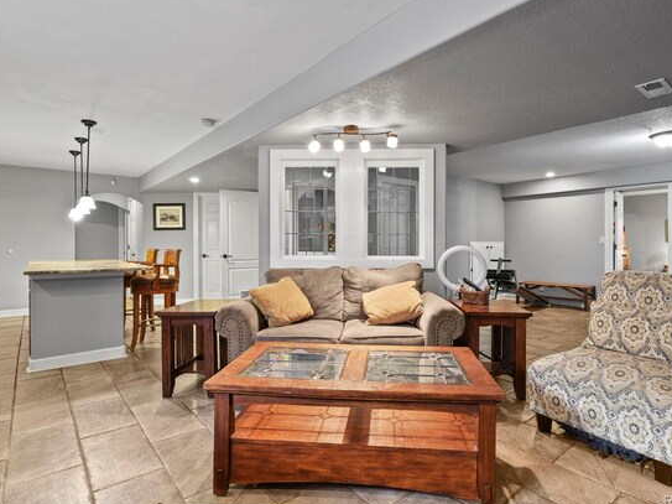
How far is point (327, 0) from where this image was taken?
2.00m

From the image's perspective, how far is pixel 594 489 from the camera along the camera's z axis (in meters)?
1.72

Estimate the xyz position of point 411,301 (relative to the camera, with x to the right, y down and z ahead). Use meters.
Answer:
(0.59, 0.38, 2.98)

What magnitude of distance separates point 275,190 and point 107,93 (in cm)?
162

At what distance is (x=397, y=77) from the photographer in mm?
2342

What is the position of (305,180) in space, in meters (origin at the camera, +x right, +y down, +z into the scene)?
(-0.33, -0.78, 4.16)

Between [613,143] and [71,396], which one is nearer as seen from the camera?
[71,396]

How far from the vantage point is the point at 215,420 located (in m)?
1.72

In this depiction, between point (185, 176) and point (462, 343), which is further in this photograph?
point (185, 176)

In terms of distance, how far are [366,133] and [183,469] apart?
113 inches

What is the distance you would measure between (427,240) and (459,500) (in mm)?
2516

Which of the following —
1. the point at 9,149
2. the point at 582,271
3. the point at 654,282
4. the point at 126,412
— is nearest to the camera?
the point at 654,282

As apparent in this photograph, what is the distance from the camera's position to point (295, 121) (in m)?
3.18

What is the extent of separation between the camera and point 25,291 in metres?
5.96

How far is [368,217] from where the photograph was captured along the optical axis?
3991 millimetres

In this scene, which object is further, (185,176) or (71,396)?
(185,176)

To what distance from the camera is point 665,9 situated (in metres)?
1.61

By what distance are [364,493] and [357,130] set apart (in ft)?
8.90

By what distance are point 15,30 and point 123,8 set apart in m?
0.77

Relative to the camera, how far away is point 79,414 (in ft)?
8.46

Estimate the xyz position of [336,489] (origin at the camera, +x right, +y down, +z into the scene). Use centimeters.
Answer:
(0, 107, 175)

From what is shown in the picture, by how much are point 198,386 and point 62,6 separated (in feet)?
8.40

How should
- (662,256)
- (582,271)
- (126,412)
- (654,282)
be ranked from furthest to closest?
(662,256)
(582,271)
(126,412)
(654,282)
